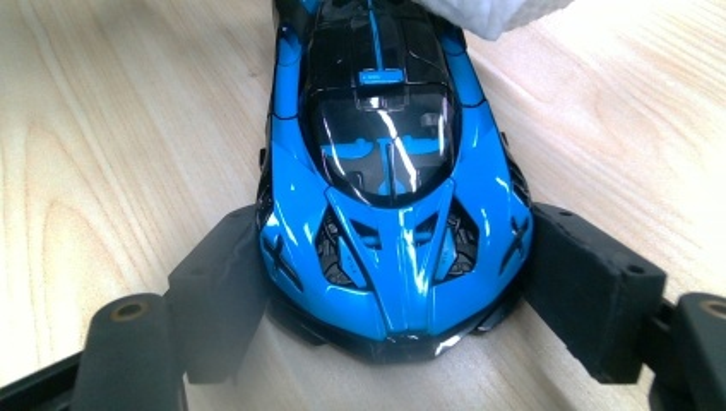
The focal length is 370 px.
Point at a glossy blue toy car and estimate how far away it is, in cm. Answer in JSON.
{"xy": [394, 216], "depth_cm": 8.9}
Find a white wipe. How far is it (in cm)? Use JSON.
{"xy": [487, 17], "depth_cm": 10.6}
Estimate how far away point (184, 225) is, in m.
0.114
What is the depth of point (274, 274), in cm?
7.7
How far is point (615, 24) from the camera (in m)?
0.161
